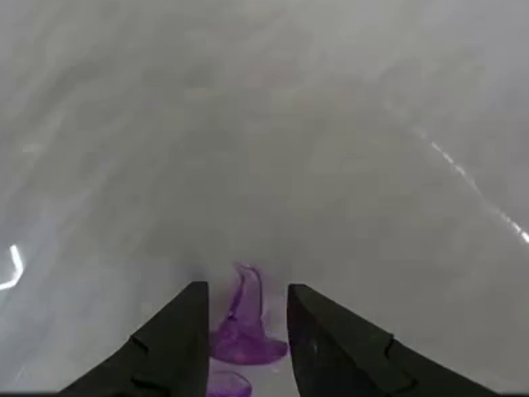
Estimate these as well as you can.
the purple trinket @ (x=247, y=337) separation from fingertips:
14 mm
